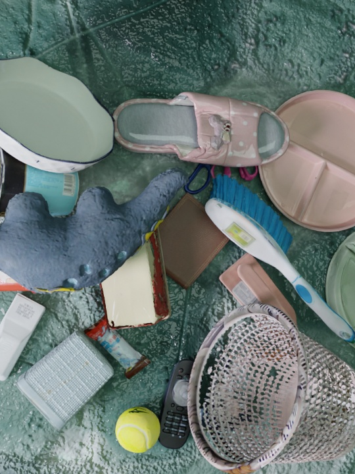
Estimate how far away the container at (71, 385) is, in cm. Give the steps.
Opposite edges: (35, 407), (98, 349)
True span: about 12.2 cm
Apparent span = sqrt((98 - 35)^2 + (407 - 349)^2) = 86 px
Focal length: about 600 px
Depth = focal length * true span / apparent span = 600 * 12.2 / 86 = 85.1 cm
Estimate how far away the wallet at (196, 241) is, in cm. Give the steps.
Opposite edges: (210, 219), (165, 273)
True span: about 10.8 cm
Apparent span = sqrt((210 - 165)^2 + (273 - 219)^2) = 70 px
Depth = focal length * true span / apparent span = 600 * 10.8 / 70 = 92.6 cm
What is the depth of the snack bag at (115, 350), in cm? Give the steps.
Opposite edges: (95, 323), (140, 371)
True span: about 9.8 cm
Apparent span = sqrt((140 - 95)^2 + (371 - 323)^2) = 66 px
Depth = focal length * true span / apparent span = 600 * 9.8 / 66 = 89.1 cm
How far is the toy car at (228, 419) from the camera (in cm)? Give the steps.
Opposite edges: (199, 419), (258, 419)
True span: about 9.1 cm
Apparent span = 258 - 199 = 59 px
Depth = focal length * true span / apparent span = 600 * 9.1 / 59 = 92.5 cm
